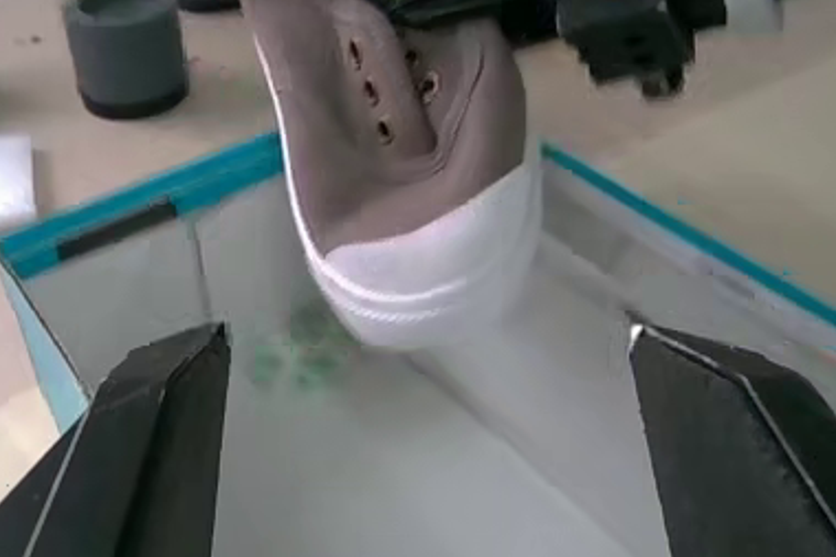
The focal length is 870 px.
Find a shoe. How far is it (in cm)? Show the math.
Pixel: (412, 161)
Edges: (278, 115), (513, 57)
Apparent size = sqrt((513 - 278)^2 + (115 - 57)^2) = 242 px
Physical size ≈ 6.8 cm
Depth = focal length * physical size / apparent size = 870 * 6.8 / 242 = 24.4 cm
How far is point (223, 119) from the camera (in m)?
0.491
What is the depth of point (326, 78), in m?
0.247
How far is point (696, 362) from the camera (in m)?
0.086
